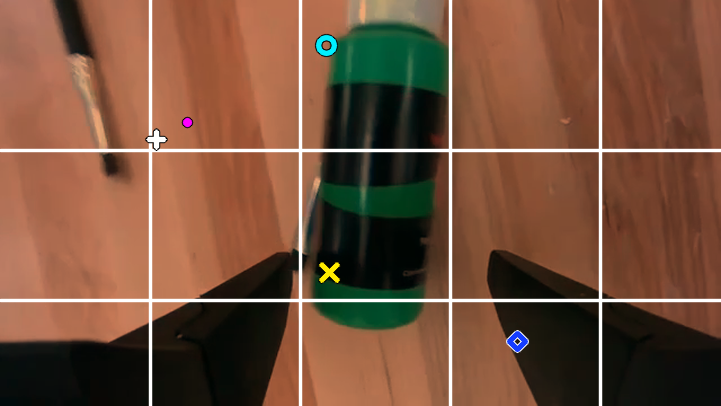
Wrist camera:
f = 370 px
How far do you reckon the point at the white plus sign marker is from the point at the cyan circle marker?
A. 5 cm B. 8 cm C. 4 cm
B.
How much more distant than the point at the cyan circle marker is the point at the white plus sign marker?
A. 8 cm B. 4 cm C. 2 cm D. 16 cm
C.
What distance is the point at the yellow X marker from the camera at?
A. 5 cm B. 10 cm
B.
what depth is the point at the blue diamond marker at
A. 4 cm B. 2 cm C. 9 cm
C.
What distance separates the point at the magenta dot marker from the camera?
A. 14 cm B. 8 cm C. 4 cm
A.
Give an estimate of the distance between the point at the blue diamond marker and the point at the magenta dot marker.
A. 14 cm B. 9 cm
A.
